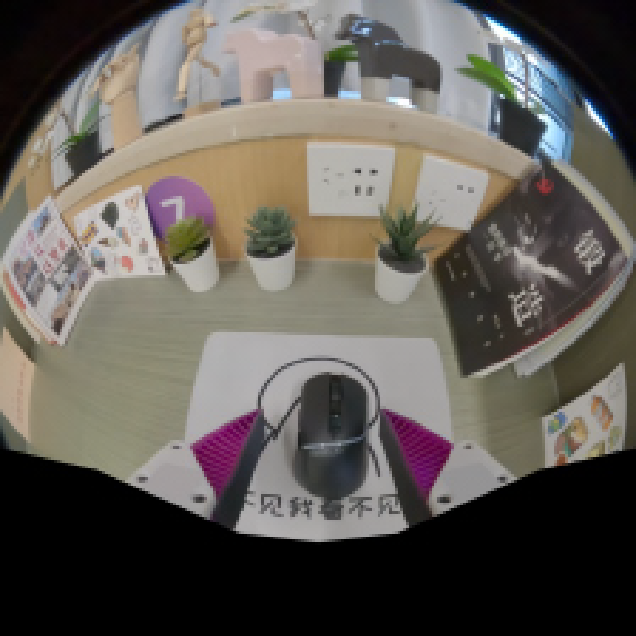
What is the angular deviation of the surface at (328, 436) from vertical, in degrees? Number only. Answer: 81
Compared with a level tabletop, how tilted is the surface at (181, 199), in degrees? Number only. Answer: 87
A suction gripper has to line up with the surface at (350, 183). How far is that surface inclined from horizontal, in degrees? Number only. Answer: 88
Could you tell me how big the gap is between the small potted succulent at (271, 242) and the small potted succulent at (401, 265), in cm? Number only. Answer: 8.7
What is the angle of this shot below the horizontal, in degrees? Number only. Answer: 55
